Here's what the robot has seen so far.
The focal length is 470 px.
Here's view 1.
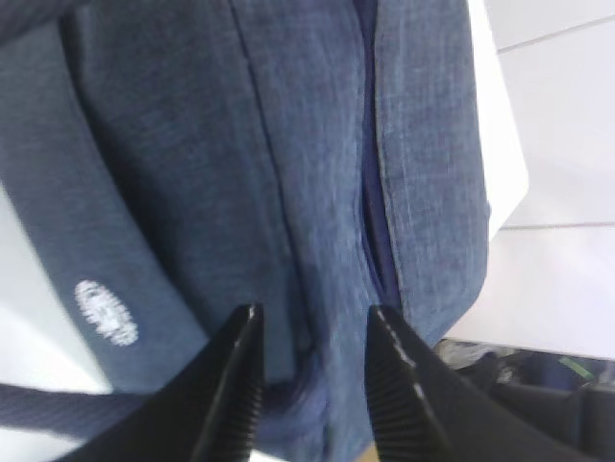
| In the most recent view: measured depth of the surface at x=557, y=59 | 50.6 centimetres |
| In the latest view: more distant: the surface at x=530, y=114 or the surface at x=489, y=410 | the surface at x=530, y=114 |
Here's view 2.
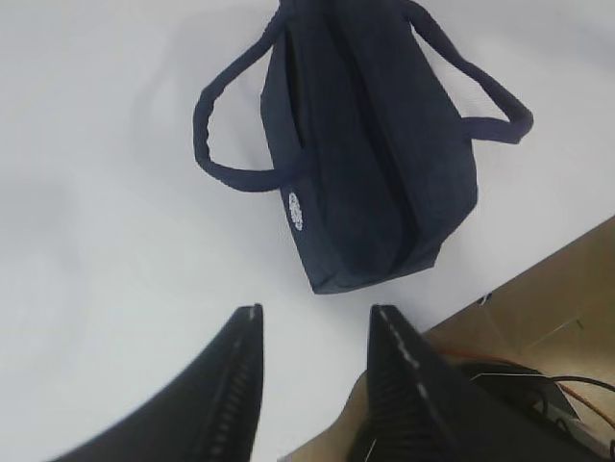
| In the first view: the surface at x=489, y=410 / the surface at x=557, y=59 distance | 53.0 centimetres |
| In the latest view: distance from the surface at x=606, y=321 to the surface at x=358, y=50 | 118.6 centimetres |
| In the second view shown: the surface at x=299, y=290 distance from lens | 45.7 centimetres |
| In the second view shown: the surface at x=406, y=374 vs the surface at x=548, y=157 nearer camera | the surface at x=406, y=374 |
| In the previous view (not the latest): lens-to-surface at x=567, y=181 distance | 56.4 centimetres |
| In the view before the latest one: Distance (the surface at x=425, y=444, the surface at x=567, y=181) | 57.8 centimetres |
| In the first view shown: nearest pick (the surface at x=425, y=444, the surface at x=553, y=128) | the surface at x=425, y=444 |
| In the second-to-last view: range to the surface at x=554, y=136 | 54.6 centimetres |
